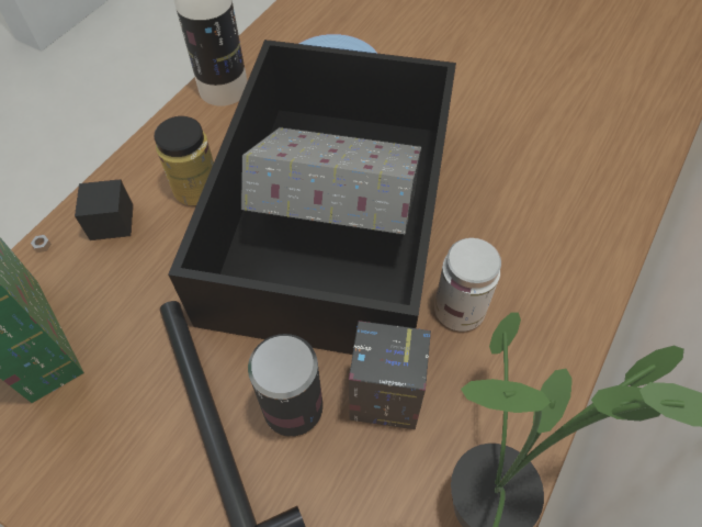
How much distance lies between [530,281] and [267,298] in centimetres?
33.6

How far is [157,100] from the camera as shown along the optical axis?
6.861ft

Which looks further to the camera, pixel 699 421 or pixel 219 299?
pixel 219 299

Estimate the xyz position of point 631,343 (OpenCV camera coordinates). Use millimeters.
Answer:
(333, 95, 735)

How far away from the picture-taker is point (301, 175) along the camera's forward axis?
2.277 feet

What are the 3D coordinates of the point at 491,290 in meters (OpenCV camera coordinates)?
(0.151, 0.029, 0.662)

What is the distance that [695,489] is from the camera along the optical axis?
341 mm

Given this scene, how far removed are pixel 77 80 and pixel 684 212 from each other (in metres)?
2.01

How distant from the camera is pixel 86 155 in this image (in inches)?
77.14

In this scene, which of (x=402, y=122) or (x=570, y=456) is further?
(x=402, y=122)

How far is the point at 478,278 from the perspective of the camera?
640 millimetres

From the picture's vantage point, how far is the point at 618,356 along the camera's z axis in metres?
0.78

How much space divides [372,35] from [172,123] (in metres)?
0.42

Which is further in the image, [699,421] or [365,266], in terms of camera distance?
[365,266]

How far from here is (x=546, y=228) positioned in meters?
0.81

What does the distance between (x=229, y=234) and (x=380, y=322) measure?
258 millimetres

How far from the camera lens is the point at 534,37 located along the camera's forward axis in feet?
3.35
